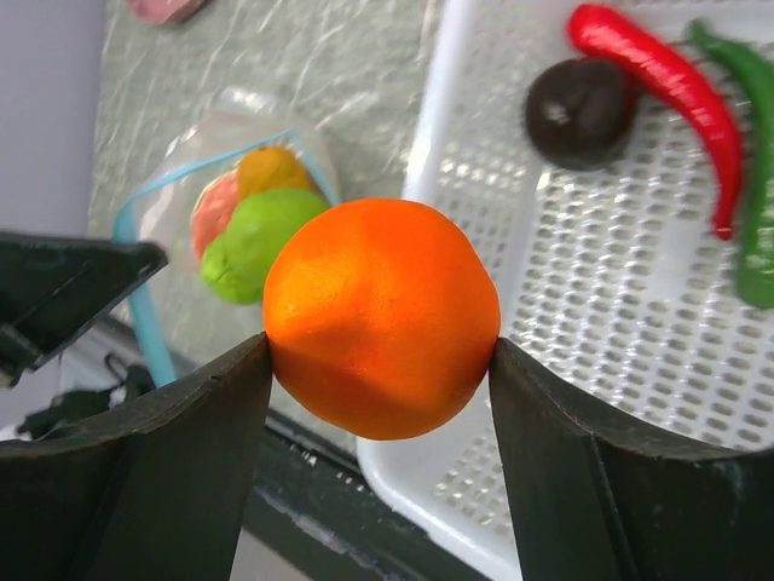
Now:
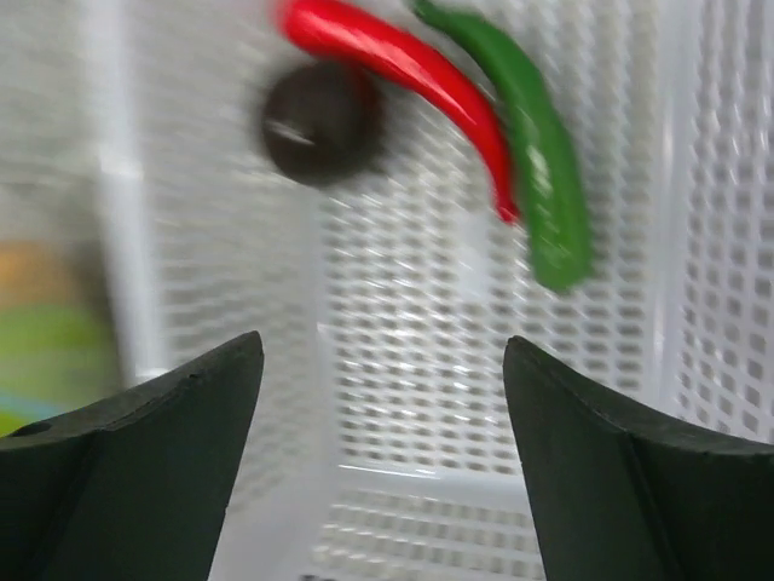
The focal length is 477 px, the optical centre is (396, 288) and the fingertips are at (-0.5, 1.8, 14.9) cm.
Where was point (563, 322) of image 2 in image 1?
[746, 341]
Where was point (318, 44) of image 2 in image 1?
[595, 48]
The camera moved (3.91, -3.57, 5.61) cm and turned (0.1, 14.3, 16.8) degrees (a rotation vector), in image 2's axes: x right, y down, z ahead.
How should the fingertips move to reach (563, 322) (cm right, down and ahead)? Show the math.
Same point in image 1: (746, 341)
Lens distortion: small
Without the rotation = (746, 341) rotated by (-0.1, -14.3, -16.8) degrees = (590, 261)
Disparity in y = 261 - 322 = -61 px
Pixels from centre = 261 - 288 = -27 px
Depth = (focal length * move down - pixels from centre * move ahead) / disparity = (477 * (-3.57) - (-27) * 5.61) / (-61) = (-1702.89 - (-151.47)) / (-61) = -1551.42 / (-61) = 25.4 cm
Right of the camera = (x - centre x) * depth / focal length = (563 - 396) * 25.4 / 477 = 8.9 cm
Down from the camera = (y - centre y) * depth / focal length = (322 - 288) * 25.4 / 477 = 1.8 cm
From the fingertips = (right, down, depth) - fingertips = (8.9, 1.8, 25.4) - (-0.5, 1.8, 14.9) = (9.4, 0.0, 10.5) cm
If I closed now, would that point be between the fingertips? no
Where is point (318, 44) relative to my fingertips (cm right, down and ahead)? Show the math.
Same point in image 1: (595, 48)
Lens distortion: small
Without the rotation = (595, 48) rotated by (-0.1, -14.3, -16.8) degrees = (396, 33)
Disparity in x = 396 - 318 = 78 px
Pixels from centre = 396 - 396 = 0 px
Depth = (focal length * move right - pixels from centre * move ahead) / disparity = (477 * 3.91 - 0 * 5.61) / 78 = (1865.07 - 0) / 78 = 1865.07 / 78 = 23.9 cm
Right of the camera = (x - centre x) * depth / focal length = (318 - 396) * 23.9 / 477 = -3.9 cm
Down from the camera = (y - centre y) * depth / focal length = (44 - 288) * 23.9 / 477 = -12.2 cm
From the fingertips = (right, down, depth) - fingertips = (-3.9, -12.2, 23.9) - (-0.5, 1.8, 14.9) = (-3.4, -14.0, 9.0) cm
If I closed now, would that point be between the fingertips? no
